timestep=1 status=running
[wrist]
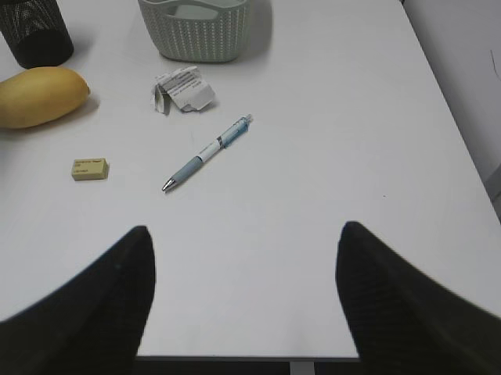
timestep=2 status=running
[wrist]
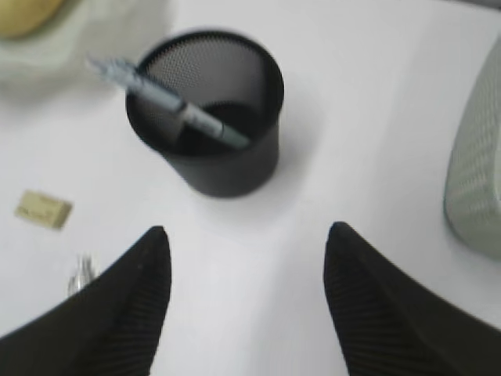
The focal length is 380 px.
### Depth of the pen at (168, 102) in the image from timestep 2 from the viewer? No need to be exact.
222 mm

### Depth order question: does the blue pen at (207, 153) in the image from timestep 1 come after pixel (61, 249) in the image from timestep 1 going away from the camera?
yes

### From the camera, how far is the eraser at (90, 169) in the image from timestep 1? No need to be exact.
403 mm

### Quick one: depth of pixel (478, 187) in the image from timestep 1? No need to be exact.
415 mm

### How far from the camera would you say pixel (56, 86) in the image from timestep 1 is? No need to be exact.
434 mm

